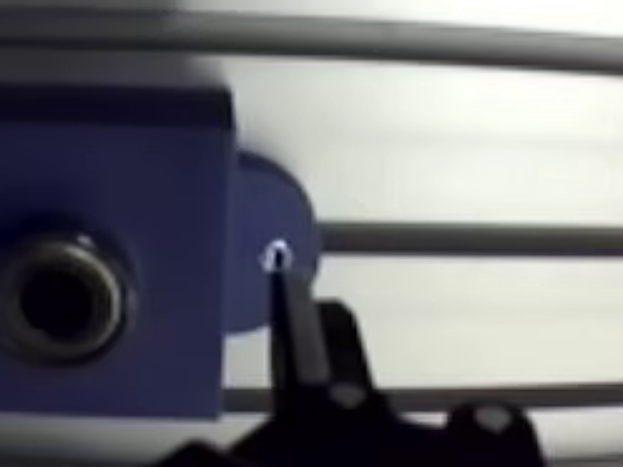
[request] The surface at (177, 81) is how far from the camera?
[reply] From the lens, the surface at (177, 81) is about 21.1 centimeters away.
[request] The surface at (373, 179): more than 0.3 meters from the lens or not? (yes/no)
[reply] No
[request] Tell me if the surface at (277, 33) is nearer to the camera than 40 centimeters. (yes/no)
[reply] Yes
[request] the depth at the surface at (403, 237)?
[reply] The distance between the lens and the surface at (403, 237) is 24.2 centimeters.
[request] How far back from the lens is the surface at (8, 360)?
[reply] The surface at (8, 360) appears at a camera distance of 21.0 centimeters.
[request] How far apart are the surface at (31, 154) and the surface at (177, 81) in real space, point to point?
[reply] Taking depth into account, the surface at (31, 154) and the surface at (177, 81) are 3.8 centimeters apart.
